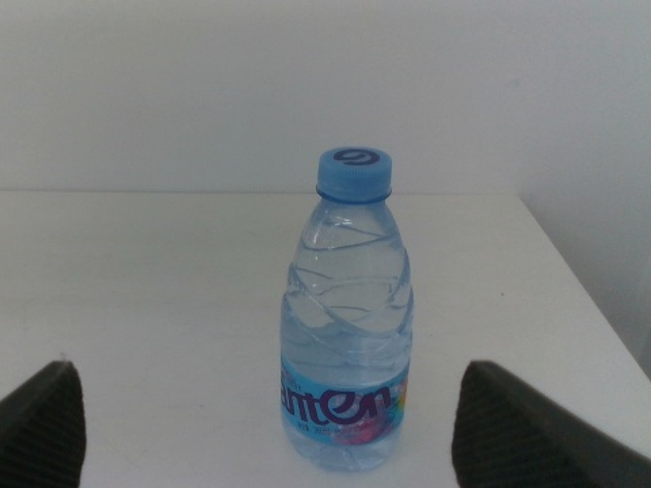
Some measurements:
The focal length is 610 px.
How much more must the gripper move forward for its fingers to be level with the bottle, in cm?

The bottle is 13.9 centimeters ahead.

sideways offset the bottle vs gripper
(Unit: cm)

Looks like 4.0 centimeters to the right.

